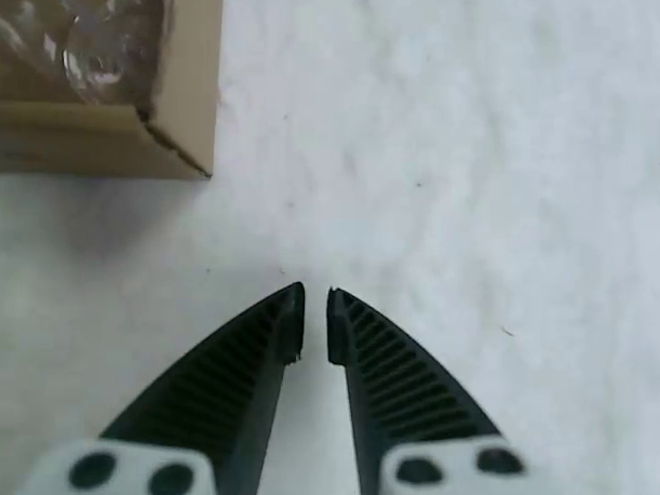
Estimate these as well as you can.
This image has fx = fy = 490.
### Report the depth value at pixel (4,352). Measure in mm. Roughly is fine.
Pixel (4,352) sits about 176 millimetres away.

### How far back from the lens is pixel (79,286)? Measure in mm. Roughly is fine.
Approximately 180 millimetres.

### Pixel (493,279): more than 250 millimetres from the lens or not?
No.

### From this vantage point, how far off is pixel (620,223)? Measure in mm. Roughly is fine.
It's about 197 millimetres away.

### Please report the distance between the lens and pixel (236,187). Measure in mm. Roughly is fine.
Pixel (236,187) sits about 188 millimetres away.

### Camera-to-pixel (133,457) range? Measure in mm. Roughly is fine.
76 millimetres or so.

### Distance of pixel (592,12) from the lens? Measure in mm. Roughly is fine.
It's 203 millimetres away.

